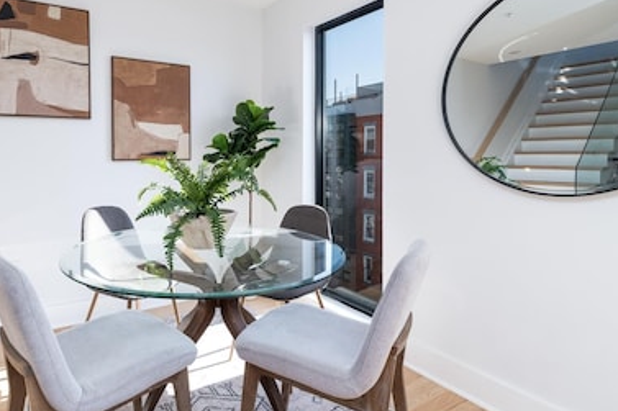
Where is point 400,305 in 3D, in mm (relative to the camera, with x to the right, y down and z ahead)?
(249, 284, 1289)

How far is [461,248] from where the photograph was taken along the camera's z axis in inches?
88.2

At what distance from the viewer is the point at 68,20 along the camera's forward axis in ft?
7.68

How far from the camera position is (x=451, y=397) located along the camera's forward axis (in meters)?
2.26

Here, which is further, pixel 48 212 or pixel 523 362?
pixel 48 212

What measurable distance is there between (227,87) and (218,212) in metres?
1.87

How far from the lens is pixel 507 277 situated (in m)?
2.09

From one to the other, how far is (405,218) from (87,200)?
2.16 meters

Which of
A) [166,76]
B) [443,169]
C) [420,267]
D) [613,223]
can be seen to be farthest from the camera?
[166,76]

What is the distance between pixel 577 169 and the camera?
182 cm

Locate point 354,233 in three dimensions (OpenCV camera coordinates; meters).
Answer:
(0.29, 0.18, 3.09)

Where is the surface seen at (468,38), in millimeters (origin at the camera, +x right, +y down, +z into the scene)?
(753, -840, 2058)

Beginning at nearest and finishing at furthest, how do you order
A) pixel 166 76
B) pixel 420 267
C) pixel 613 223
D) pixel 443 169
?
pixel 420 267 < pixel 613 223 < pixel 443 169 < pixel 166 76

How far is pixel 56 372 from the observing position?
1.06 metres

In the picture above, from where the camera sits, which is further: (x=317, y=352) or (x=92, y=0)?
(x=92, y=0)

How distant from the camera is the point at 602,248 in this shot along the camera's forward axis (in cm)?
181

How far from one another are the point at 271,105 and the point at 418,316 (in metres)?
1.99

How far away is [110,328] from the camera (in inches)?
58.3

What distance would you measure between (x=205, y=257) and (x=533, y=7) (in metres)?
1.82

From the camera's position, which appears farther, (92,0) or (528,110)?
(92,0)

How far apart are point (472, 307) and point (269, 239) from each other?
3.45ft

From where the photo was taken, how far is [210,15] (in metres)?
3.08

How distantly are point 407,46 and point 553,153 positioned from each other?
939 millimetres
